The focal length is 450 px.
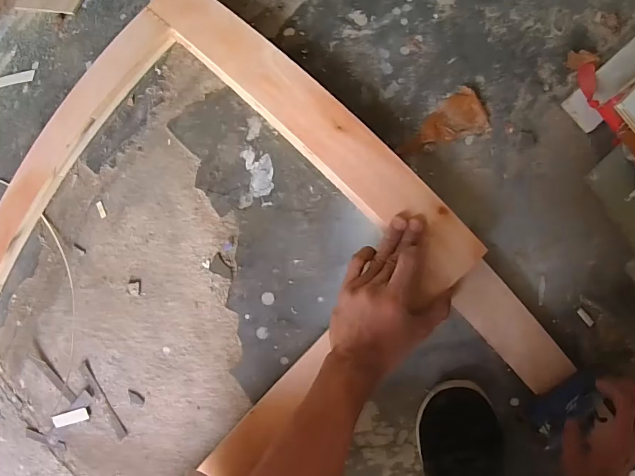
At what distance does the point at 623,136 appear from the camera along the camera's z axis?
1.145 ft

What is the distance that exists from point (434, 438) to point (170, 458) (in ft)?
1.169

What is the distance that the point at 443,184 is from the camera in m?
0.490

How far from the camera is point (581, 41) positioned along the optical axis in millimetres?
467

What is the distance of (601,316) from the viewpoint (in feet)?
1.516

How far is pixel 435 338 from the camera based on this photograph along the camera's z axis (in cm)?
49.9

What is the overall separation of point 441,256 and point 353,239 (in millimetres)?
99

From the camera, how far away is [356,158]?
18.22 inches

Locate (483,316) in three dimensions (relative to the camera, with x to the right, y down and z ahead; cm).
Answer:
(18.9, 8.6, 47.5)

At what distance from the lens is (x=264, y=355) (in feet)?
1.673

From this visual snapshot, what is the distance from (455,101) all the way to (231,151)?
0.263 m

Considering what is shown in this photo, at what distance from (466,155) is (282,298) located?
0.267 metres

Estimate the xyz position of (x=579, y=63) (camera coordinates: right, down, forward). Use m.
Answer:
(0.310, -0.242, 0.463)

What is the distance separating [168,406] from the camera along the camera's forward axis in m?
0.530

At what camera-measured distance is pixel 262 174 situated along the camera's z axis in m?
0.514

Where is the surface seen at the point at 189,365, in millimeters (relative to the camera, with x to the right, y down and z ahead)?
(-165, 154, 530)
